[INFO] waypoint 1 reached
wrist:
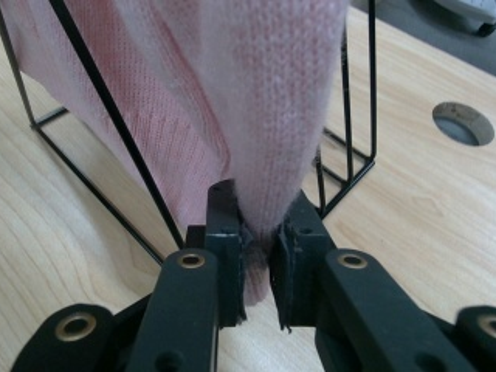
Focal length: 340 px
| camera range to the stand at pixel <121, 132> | 12.4 centimetres |
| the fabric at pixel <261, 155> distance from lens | 7.7 centimetres |
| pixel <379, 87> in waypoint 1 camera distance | 30.2 centimetres |
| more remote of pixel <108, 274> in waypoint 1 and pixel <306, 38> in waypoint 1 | pixel <108, 274> in waypoint 1 |
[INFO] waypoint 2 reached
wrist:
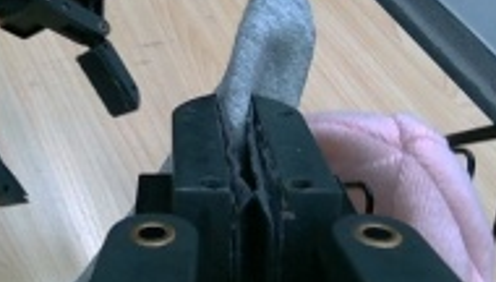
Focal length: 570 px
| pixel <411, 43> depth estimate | 62.7 centimetres |
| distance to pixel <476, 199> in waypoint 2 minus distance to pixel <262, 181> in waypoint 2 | 16.7 centimetres |
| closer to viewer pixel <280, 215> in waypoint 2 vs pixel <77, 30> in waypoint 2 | pixel <280, 215> in waypoint 2 |
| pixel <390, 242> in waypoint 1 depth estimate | 21.9 centimetres |
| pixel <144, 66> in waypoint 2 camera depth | 50.2 centimetres |
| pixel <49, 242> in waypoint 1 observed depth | 18.8 centimetres |
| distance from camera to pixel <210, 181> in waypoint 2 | 8.1 centimetres |
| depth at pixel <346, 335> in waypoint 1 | 6.6 centimetres |
